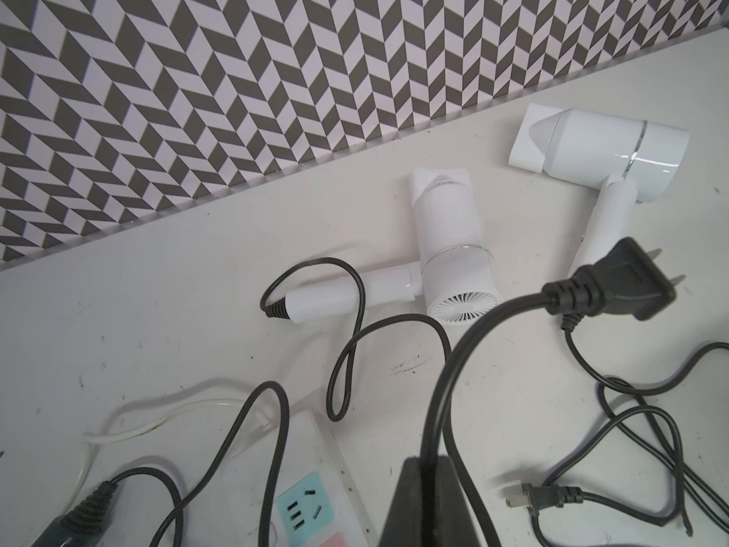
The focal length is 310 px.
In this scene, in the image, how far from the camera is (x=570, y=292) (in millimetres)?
97

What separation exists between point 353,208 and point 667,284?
32.5 cm

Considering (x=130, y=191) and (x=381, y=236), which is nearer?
(x=381, y=236)

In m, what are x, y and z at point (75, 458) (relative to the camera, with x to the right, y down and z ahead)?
(-0.261, 0.160, 0.313)

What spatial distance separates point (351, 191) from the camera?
399 mm

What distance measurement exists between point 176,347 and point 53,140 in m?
0.240

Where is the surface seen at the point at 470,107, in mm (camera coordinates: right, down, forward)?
(162, -231, 453)

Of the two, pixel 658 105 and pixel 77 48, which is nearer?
pixel 77 48

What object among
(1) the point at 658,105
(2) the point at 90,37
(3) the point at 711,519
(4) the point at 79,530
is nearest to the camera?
(3) the point at 711,519

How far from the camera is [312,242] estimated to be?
374mm

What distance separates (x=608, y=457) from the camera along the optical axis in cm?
20.7

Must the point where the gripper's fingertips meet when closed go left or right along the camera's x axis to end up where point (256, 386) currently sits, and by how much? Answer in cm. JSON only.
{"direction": "left", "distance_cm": 11.4}

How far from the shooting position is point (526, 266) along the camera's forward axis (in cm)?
29.7

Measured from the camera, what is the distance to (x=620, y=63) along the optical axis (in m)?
0.433

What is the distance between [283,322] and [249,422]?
0.300 feet

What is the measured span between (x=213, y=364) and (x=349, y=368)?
0.474 feet

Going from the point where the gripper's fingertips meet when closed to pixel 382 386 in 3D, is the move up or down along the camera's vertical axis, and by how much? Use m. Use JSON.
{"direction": "down", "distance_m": 0.042}

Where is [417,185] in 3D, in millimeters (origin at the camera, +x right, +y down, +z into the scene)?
(58, -83, 313)

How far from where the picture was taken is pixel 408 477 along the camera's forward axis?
7.8cm

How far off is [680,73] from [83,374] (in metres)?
0.819

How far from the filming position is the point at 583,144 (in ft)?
0.953

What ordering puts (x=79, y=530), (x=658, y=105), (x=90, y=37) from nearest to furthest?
(x=79, y=530) → (x=90, y=37) → (x=658, y=105)

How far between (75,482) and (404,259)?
0.355 m

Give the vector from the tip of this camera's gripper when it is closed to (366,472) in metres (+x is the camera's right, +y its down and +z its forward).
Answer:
(-0.012, 0.098, 0.155)

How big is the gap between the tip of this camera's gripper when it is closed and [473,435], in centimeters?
18.1

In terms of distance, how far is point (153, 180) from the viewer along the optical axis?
0.438 meters

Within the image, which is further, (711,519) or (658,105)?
(658,105)
